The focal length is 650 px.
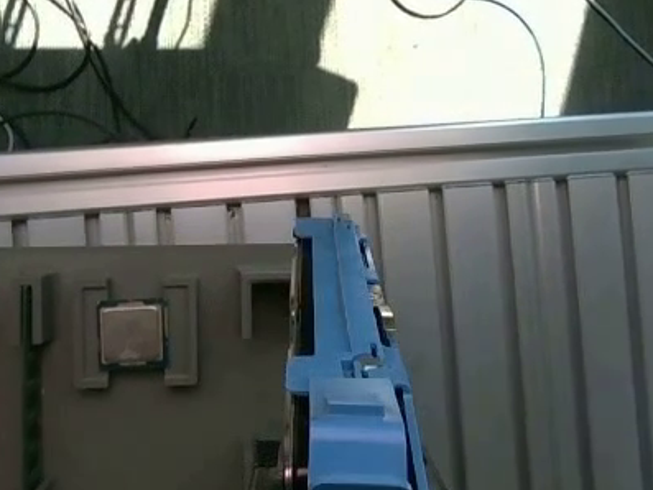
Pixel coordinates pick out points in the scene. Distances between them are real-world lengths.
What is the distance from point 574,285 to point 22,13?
1.13m

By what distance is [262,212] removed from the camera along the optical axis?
37.6cm

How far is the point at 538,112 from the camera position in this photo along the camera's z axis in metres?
1.30

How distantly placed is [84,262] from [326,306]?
0.24 meters

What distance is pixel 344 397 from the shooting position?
12.1 centimetres

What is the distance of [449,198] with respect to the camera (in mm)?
391

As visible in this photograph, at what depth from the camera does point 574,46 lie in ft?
4.28

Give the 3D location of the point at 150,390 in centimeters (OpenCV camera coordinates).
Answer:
(-9.7, 8.0, 35.7)

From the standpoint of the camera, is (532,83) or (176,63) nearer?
(176,63)

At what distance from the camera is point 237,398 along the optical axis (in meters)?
0.36

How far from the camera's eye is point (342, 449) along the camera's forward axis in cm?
11.1

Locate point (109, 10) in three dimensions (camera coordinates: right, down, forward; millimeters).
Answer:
(-403, -435, 1174)

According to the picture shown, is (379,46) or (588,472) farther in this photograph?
(379,46)

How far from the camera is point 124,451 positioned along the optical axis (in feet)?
1.17

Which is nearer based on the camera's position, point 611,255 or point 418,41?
point 611,255

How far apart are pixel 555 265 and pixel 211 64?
0.94m

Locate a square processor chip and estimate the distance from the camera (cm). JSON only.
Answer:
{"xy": [130, 336], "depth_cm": 34.7}

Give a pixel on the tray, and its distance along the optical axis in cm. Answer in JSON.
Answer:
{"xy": [127, 471], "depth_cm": 35.7}

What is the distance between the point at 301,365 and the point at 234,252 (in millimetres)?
239

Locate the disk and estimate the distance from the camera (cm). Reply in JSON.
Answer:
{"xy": [339, 355], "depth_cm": 13.9}
